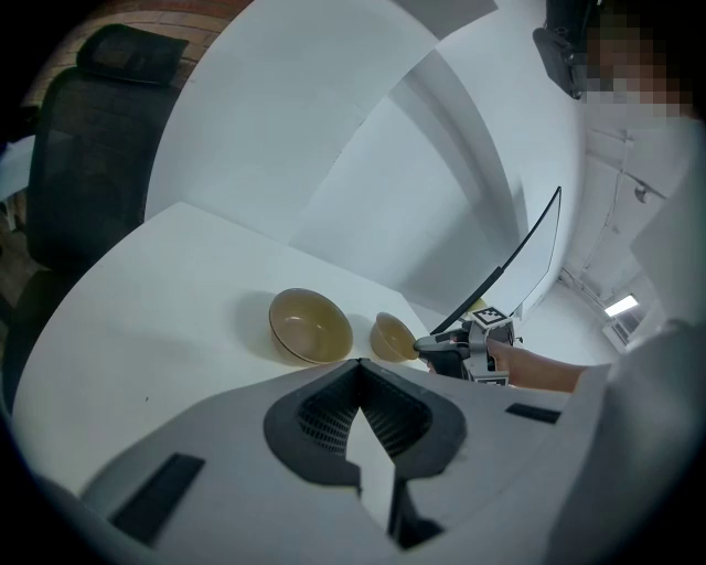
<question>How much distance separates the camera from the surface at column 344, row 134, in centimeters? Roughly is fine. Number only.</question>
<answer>31</answer>
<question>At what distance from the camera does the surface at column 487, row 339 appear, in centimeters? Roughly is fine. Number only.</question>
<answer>23</answer>
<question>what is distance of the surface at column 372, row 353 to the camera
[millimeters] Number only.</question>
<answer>314</answer>
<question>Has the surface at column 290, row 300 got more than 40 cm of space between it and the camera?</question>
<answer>no</answer>
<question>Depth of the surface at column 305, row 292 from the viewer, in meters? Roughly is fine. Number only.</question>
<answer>0.25</answer>
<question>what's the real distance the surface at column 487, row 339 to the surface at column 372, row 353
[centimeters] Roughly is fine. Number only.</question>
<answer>21</answer>
